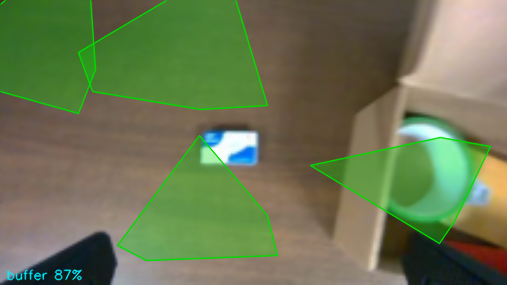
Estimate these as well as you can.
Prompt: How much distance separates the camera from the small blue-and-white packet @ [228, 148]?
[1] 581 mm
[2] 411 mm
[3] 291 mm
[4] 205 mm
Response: [3] 291 mm

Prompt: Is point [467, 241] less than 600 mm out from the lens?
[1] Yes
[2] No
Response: [1] Yes

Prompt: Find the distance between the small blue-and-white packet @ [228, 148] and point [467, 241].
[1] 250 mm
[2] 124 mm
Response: [1] 250 mm

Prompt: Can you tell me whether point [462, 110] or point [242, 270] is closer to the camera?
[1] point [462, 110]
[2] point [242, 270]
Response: [1] point [462, 110]

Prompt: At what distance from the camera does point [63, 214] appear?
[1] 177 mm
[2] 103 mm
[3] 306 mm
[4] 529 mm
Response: [3] 306 mm

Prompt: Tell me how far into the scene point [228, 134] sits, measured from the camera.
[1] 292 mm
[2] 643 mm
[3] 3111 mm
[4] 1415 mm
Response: [1] 292 mm

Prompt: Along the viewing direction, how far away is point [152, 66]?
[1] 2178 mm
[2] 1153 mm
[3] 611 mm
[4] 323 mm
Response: [4] 323 mm

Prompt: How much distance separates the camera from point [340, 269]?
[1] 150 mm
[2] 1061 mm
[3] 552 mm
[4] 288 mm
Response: [4] 288 mm

